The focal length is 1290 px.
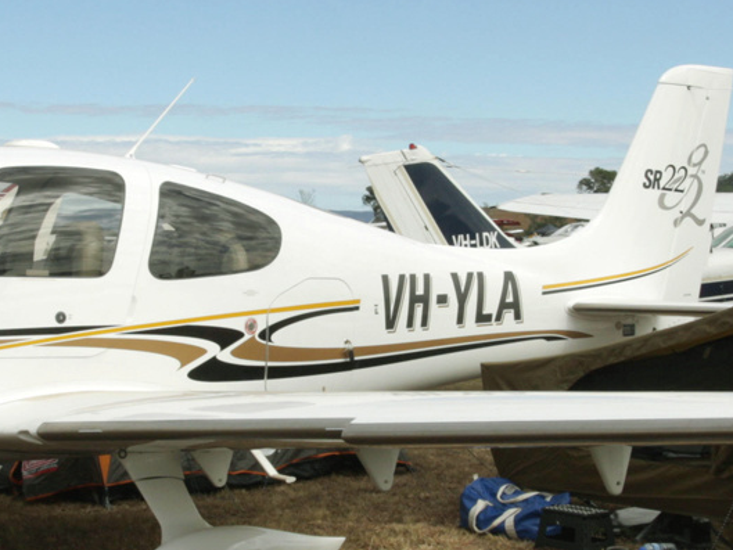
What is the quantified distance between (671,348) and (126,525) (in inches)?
132

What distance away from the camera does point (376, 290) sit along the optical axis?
7.36 metres

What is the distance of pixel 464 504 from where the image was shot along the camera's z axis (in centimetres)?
768

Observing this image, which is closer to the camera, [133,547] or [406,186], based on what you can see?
[133,547]

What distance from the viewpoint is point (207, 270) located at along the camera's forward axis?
6.60 m

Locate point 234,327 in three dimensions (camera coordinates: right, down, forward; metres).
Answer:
(-0.69, 0.28, 6.68)

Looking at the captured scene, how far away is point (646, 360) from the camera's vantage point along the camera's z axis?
742 cm

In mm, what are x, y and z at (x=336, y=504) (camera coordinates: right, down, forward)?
(-203, 1489, 8244)

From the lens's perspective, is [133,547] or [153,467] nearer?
[153,467]

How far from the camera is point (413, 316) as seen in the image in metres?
7.59

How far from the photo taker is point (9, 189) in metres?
6.08

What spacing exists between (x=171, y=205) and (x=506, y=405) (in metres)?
2.33

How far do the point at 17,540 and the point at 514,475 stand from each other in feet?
9.43

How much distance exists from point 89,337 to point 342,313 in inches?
62.7

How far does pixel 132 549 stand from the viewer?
23.3 feet

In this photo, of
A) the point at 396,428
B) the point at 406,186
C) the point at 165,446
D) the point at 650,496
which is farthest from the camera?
the point at 406,186

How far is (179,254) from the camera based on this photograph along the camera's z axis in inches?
256

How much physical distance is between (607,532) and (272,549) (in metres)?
1.98

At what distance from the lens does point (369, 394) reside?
6522mm

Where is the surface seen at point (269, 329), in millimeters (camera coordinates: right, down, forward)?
(-521, 291, 6815)

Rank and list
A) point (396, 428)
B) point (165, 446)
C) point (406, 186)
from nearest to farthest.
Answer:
point (396, 428), point (165, 446), point (406, 186)

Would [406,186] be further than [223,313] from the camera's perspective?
Yes

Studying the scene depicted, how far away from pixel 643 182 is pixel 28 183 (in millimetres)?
5250
